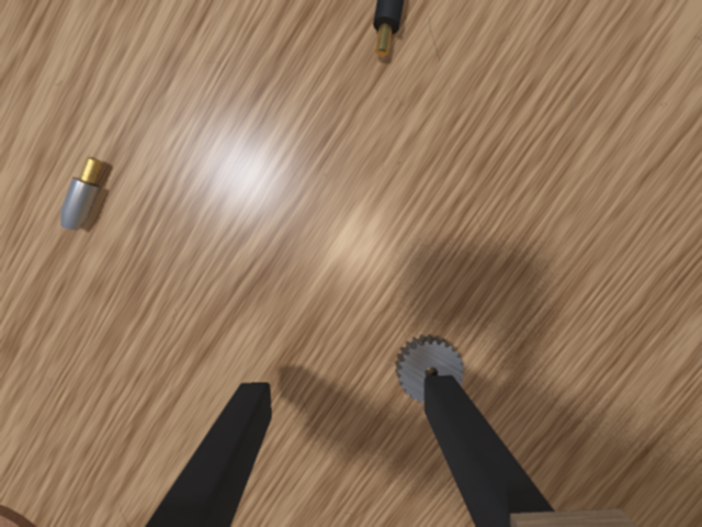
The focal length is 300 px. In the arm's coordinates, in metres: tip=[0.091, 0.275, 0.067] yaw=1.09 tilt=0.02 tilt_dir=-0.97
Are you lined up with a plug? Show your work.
Plug: pixel (80, 195)
Going straight down, the gripper lands at: (347, 367)
Offset right in the image ~ -0.112 m
Offset up in the image ~ 0.086 m
Image right, in the arm's axes = (cos(yaw), sin(yaw)) = (cos(1.09), sin(1.09)) = (0.462, 0.887)
Image up, in the arm's axes = (-sin(yaw), cos(yaw)) = (-0.887, 0.462)
Move = offset right * image right + offset up * image up = -0.112 * (0.462, 0.887) + 0.086 * (-0.887, 0.462) = (-0.128, -0.060) m
Target = tip + move = (0.091, 0.275) + (-0.128, -0.060) = (-0.037, 0.215) m
Distance to move = sqrt((-0.128)**2 + (-0.060)**2) = 0.141 m
Lined up (within 0.02 m)? 0.141 >= 0.02, so no
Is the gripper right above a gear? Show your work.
Gear: pixel (423, 358)
Going straight down, the gripper lands at: (347, 367)
Offset right in the image ~ 0.036 m
Offset up in the image ~ 0.007 m
Image right, in the arm's axes = (cos(yaw), sin(yaw)) = (cos(1.09), sin(1.09)) = (0.462, 0.887)
Image up, in the arm's axes = (-sin(yaw), cos(yaw)) = (-0.887, 0.462)
Move = offset right * image right + offset up * image up = 0.036 * (0.462, 0.887) + 0.007 * (-0.887, 0.462) = (0.010, 0.035) m
Target = tip + move = (0.091, 0.275) + (0.010, 0.035) = (0.101, 0.310) m
Distance to move = sqrt(0.010**2 + 0.035**2) = 0.036 m
Lined up (within 0.02 m)? 0.036 >= 0.02, so no
